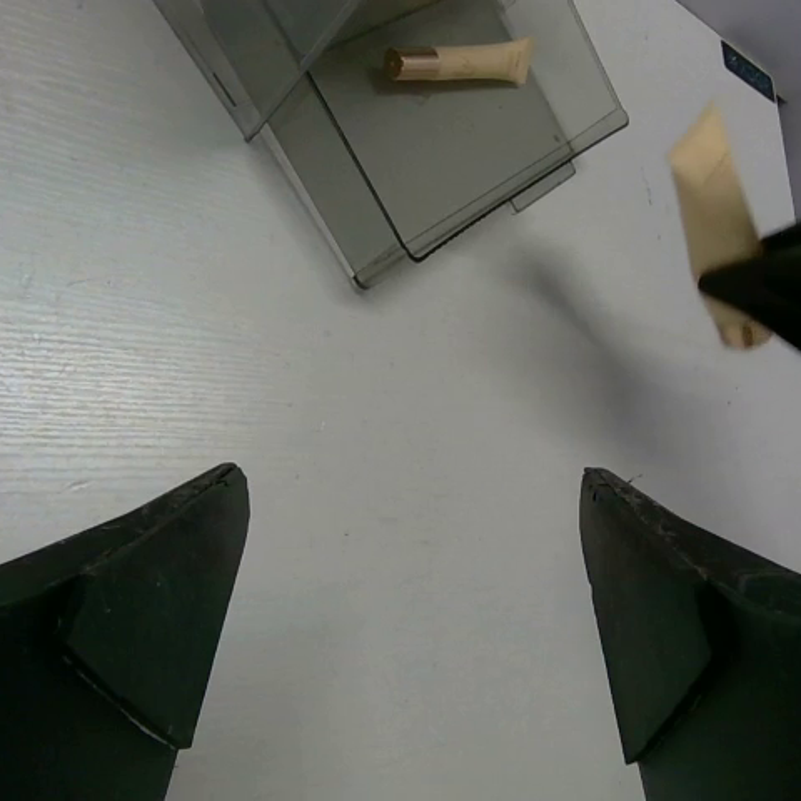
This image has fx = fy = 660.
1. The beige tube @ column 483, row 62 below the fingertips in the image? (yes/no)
No.
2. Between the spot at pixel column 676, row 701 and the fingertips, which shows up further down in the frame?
The spot at pixel column 676, row 701.
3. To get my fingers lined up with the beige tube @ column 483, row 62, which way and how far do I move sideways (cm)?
Right by 3.3 cm.
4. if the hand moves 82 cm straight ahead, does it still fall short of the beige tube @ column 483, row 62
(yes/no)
No.
